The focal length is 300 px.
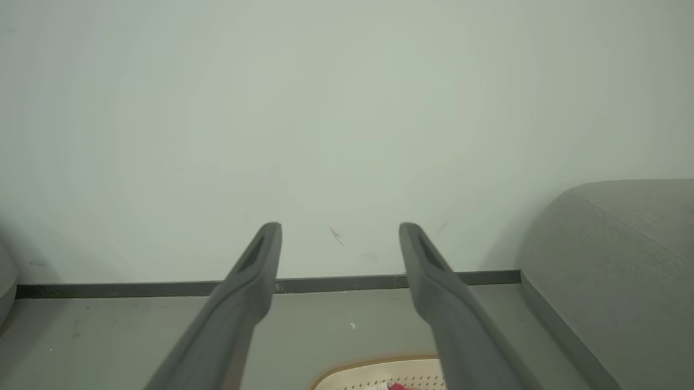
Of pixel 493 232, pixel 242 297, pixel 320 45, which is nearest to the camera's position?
pixel 242 297

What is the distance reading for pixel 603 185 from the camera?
1.906ft

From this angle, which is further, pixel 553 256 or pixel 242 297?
pixel 553 256

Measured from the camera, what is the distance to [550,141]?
0.624 m

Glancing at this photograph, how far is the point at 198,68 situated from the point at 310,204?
0.345 meters

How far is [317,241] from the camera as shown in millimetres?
720

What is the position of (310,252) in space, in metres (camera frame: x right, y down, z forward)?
(-0.088, 0.143, 0.734)

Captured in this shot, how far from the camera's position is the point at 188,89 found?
1.801 ft

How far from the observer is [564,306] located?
56.9 centimetres

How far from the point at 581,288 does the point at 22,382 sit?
1.059 meters

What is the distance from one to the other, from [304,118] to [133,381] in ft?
1.970

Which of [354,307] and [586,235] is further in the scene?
[354,307]

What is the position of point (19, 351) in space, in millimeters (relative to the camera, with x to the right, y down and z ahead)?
(-689, 329, 584)

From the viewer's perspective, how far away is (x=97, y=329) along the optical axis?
0.654m

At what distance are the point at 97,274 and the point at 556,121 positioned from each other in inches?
43.96

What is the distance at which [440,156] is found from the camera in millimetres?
634

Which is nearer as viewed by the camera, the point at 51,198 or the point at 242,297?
the point at 242,297

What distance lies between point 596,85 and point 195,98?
0.776 meters

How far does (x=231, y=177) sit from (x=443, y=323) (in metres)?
0.627

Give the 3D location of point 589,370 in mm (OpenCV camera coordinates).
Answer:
(445, 323, 534)

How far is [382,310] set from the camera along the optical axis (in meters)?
0.736

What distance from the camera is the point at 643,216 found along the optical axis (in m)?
0.466

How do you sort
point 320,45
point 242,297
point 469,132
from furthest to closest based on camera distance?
1. point 469,132
2. point 320,45
3. point 242,297
